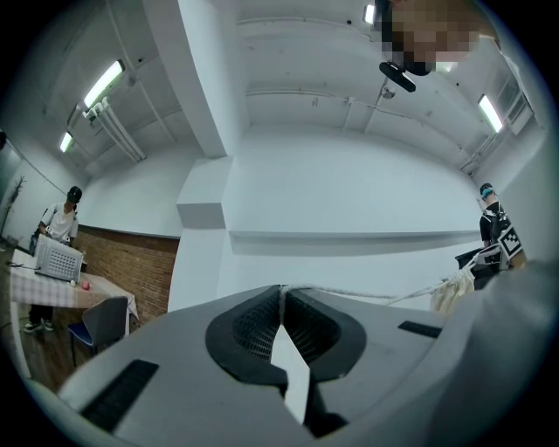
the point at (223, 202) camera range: 0.919 metres
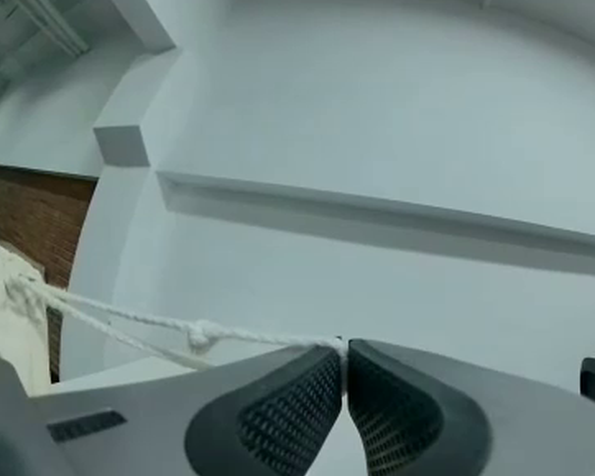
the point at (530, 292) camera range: 0.811 metres
